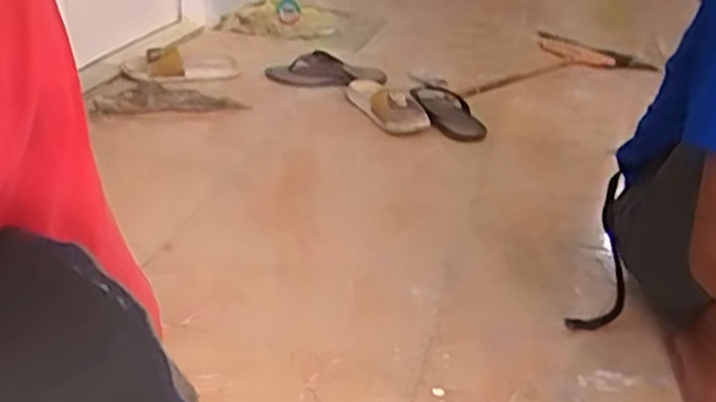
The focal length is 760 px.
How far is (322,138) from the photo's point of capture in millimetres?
1602

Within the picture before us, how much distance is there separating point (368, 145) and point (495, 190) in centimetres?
31.0

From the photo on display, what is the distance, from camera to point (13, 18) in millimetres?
267

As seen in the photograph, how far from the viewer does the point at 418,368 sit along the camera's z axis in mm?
908

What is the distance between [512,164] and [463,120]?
175mm

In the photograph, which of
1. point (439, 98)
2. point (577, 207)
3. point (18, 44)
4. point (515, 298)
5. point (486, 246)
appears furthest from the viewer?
point (439, 98)

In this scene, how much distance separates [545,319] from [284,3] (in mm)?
1672

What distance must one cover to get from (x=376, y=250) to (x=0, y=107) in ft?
3.04

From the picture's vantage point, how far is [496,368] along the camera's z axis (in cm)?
92.6

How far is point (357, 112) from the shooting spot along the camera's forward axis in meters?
1.69

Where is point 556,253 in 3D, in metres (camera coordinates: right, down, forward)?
(0.309, 0.082, 1.185)

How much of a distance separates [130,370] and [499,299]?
872 mm

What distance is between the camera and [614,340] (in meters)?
0.97

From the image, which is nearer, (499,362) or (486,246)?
(499,362)

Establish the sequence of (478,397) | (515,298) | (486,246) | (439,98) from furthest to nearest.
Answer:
(439,98) > (486,246) > (515,298) > (478,397)

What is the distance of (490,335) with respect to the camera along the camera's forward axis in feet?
3.21

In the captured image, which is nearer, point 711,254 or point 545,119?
point 711,254

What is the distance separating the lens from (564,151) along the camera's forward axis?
166.8cm

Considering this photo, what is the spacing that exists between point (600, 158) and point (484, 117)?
0.26 metres

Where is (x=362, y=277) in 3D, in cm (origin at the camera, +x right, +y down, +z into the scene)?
(0.7, 11.0, 109.6)

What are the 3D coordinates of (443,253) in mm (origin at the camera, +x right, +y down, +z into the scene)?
(128, 79, 1139)

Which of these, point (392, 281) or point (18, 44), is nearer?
point (18, 44)

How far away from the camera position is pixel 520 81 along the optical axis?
180.8 centimetres
